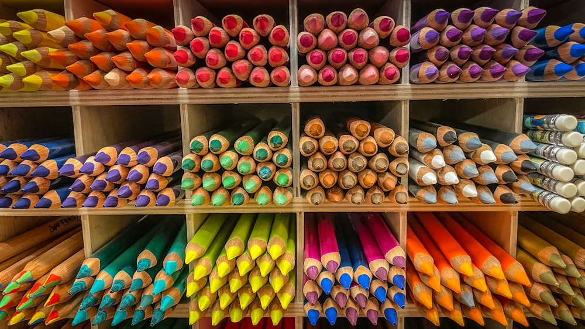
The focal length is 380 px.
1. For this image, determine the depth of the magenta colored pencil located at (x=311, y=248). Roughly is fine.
16 cm
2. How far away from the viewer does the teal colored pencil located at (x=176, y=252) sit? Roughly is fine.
15 cm
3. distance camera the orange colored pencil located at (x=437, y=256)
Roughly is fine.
15 cm
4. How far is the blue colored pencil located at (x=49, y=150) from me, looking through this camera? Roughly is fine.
15 cm
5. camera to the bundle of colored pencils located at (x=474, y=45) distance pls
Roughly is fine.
13 cm
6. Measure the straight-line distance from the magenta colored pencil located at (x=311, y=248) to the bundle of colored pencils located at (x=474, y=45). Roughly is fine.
10 cm
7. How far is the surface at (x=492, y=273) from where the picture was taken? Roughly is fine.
14 cm
